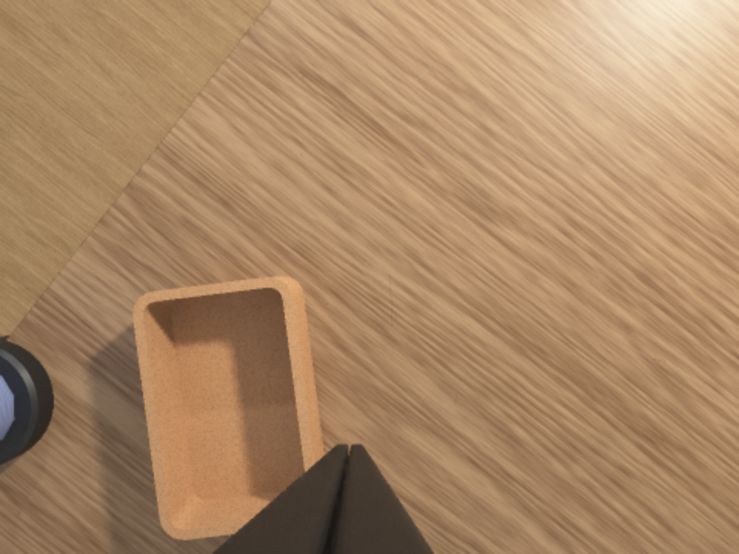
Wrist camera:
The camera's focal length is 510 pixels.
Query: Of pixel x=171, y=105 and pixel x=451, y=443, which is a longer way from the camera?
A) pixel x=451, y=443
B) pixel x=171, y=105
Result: B) pixel x=171, y=105
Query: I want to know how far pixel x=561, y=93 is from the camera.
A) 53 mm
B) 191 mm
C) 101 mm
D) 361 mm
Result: D) 361 mm
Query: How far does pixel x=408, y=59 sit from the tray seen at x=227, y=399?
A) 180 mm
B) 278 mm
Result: B) 278 mm
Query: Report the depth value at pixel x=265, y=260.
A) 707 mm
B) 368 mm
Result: B) 368 mm
